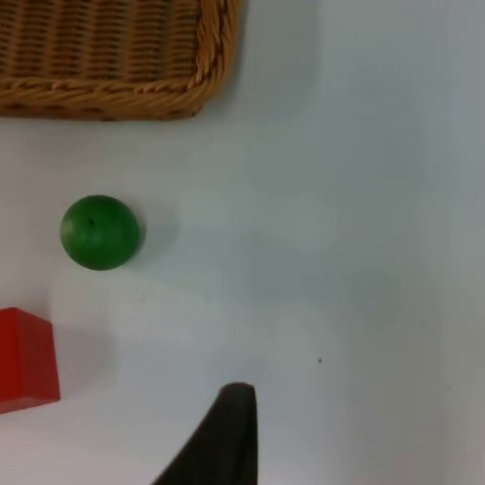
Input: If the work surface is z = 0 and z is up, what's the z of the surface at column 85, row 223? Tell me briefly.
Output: Its height is 4.1 cm.
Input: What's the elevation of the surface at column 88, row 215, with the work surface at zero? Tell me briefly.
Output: It's 4.1 cm up.
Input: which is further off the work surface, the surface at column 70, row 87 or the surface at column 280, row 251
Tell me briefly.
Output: It's the surface at column 70, row 87.
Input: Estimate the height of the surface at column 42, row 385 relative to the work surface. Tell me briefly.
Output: It's 2.3 cm up.
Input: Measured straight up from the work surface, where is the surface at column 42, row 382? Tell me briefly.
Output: It's 2.2 cm up.
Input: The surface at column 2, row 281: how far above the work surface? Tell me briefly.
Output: It's 0.0 cm up.
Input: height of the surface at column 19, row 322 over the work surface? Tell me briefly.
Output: It's 4.4 cm up.
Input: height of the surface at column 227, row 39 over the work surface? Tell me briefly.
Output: Its height is 6.4 cm.
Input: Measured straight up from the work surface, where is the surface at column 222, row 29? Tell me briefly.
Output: Its height is 6.4 cm.
